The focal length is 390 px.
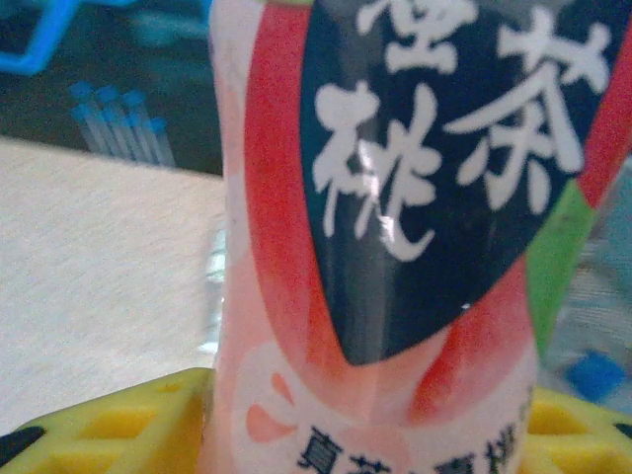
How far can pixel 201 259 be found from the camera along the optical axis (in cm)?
51.8

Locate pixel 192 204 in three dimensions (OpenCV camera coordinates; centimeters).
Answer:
(-18.4, -5.3, 56.7)

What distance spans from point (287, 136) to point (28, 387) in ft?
1.655

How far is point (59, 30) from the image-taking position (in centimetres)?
44.3

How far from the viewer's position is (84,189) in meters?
0.572

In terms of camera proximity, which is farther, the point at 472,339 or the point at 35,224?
the point at 35,224

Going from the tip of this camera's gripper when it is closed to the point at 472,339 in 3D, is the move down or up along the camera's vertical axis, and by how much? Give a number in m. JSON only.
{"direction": "up", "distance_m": 0.020}

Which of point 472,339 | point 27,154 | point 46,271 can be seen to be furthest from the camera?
point 27,154

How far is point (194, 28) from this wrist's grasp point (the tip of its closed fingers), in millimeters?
435

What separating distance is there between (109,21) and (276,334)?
0.496m

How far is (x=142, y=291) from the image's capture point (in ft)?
1.598

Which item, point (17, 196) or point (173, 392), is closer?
point (173, 392)

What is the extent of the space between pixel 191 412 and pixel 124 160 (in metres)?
0.620

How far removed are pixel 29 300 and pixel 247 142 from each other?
0.541 metres

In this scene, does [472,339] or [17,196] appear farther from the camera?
[17,196]

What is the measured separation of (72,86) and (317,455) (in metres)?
0.601

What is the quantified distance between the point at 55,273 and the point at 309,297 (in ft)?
1.802

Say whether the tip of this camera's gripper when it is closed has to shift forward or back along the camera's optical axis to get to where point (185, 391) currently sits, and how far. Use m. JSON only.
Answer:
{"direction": "back", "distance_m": 0.017}

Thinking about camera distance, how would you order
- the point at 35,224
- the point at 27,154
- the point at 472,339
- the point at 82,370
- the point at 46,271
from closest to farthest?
the point at 472,339
the point at 82,370
the point at 46,271
the point at 35,224
the point at 27,154

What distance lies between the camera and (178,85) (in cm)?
47.6

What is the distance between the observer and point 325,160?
0.197 feet

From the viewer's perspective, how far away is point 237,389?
0.065 meters

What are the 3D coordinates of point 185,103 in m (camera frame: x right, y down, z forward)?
(-0.171, -0.178, 0.497)

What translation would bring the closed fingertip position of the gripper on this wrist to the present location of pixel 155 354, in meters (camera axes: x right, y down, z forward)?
(-0.189, 0.096, 0.352)

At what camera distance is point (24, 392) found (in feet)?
1.359

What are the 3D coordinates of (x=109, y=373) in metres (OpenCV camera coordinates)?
(-0.234, 0.149, 0.429)

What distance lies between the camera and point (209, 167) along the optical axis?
585 millimetres
